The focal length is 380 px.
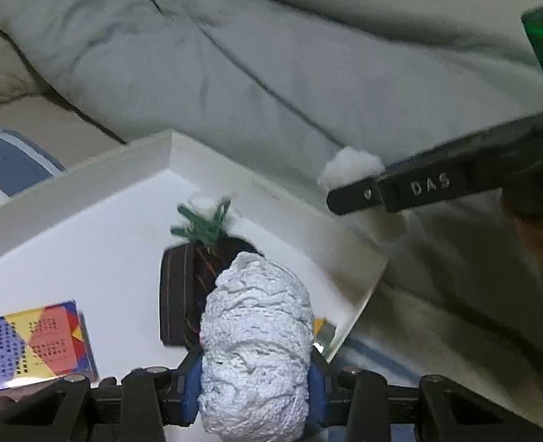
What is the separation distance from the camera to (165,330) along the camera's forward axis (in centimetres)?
24.3

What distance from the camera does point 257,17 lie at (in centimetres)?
49.2

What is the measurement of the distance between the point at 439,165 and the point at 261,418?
5.10 inches

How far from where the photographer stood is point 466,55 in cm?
53.8

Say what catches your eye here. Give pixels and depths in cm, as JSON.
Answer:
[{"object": "white tray", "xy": [56, 222], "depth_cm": 31.7}, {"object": "colourful card box", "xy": [30, 347], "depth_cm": 20.1}, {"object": "dark pouch", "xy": [185, 297], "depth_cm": 24.2}]

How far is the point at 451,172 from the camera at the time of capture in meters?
0.156

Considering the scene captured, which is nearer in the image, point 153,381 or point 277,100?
point 153,381

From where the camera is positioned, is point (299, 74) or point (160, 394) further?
point (299, 74)

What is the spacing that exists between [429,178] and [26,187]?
382 mm

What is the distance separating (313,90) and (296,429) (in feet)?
1.115

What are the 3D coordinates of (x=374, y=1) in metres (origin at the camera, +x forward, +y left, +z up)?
(0.563, -0.181, 0.390)

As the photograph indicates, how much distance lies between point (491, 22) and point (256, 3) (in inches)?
18.14

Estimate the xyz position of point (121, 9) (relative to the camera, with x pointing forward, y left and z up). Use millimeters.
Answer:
(501, 231, 346)

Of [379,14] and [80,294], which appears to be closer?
[80,294]

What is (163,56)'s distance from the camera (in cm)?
44.9

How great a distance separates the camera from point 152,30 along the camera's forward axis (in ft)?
1.622

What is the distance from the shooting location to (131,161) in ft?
1.231

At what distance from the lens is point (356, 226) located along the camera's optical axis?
0.366 metres
